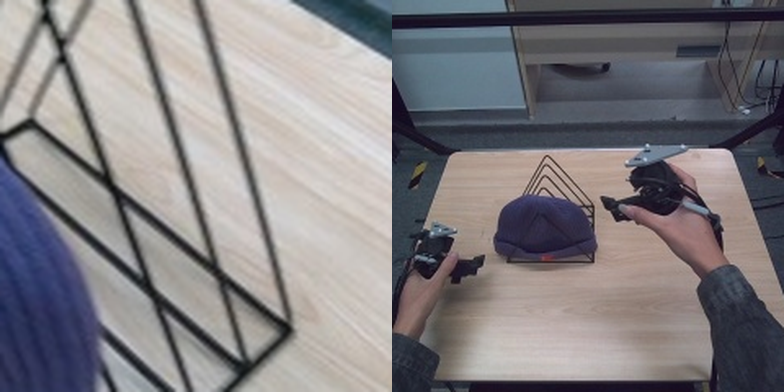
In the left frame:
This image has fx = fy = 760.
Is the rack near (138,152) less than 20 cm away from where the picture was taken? No
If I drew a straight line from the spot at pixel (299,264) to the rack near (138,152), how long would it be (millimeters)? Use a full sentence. Taking depth into account, the spot at pixel (299,264) and the rack near (138,152) are 109 mm apart.
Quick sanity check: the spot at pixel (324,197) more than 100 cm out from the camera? No
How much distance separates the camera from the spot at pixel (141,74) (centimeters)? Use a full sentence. Seen from the camera, the spot at pixel (141,74) lies at a depth of 45.9 cm.
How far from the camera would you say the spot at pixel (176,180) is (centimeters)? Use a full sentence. From where the picture was taken, the spot at pixel (176,180) is about 40.6 cm away.
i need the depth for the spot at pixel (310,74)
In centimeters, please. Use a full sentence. From the lens, the spot at pixel (310,74) is about 47.0 cm away.
